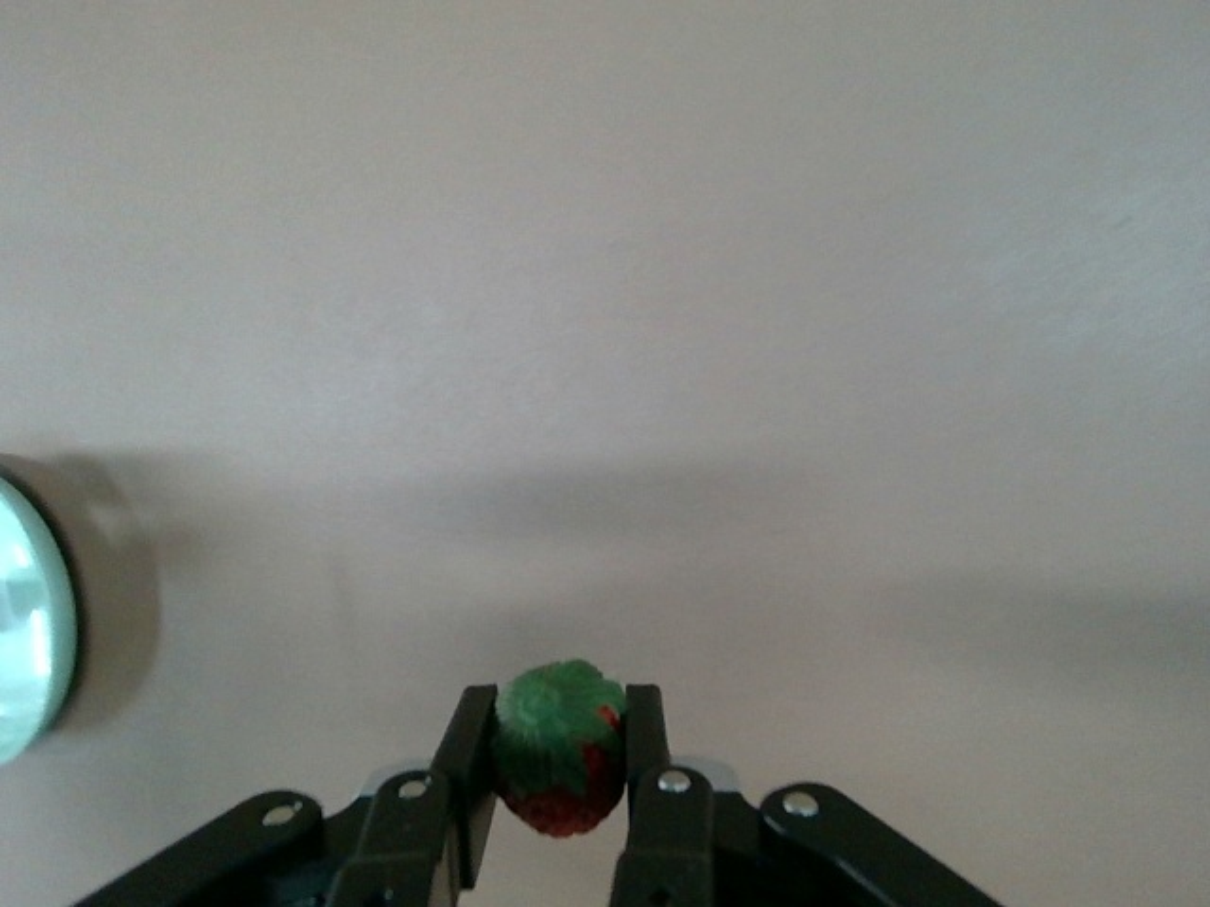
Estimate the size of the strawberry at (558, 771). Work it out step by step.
True span ≈ 3.1 cm
Opposite edges: (558, 664), (558, 836)
Apparent span = 836 - 664 = 172 px
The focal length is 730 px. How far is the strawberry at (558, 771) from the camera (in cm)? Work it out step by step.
Distance from the camera = focal length × true span / apparent span = 730 × 3.1 / 172 = 13.2 cm
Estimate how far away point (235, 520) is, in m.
0.394
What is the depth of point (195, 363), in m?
0.392
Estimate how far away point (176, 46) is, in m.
0.374
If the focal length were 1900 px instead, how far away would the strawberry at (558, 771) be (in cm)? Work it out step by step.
Distance from the camera = focal length × true span / apparent span = 1900 × 3.1 / 172 = 34.2 cm
